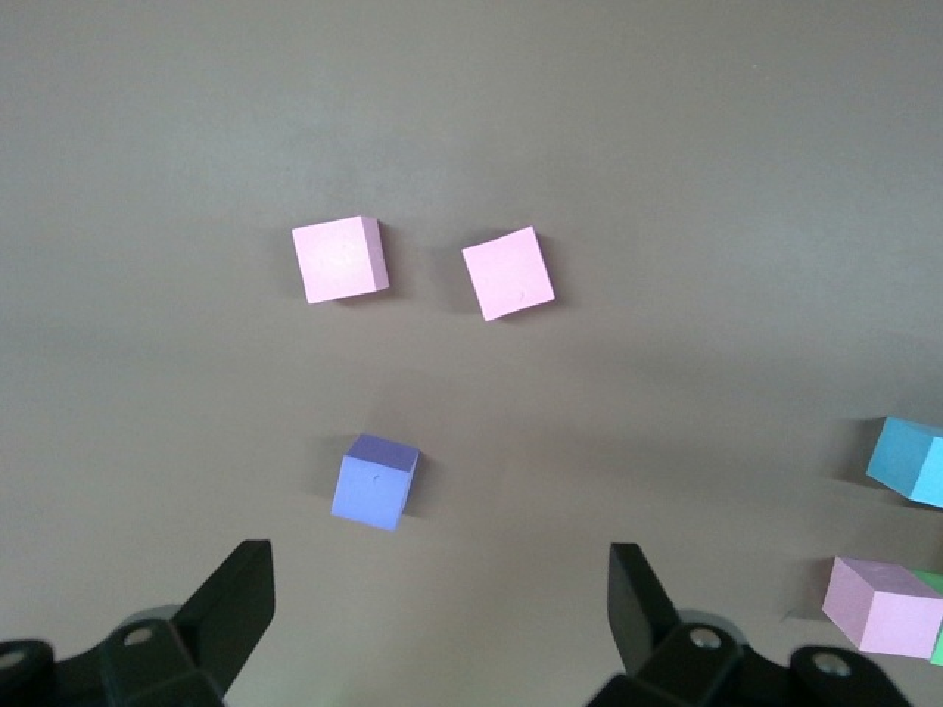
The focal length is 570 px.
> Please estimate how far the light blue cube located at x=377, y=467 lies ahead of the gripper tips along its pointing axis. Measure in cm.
33.7
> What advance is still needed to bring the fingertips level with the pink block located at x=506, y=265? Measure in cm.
31.4
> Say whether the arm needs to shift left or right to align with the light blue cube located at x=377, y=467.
left
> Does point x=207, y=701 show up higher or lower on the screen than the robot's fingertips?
lower
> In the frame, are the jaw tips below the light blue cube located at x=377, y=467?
yes
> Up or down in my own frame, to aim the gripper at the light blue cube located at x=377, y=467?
down
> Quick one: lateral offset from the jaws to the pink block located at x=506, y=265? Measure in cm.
right 3.4
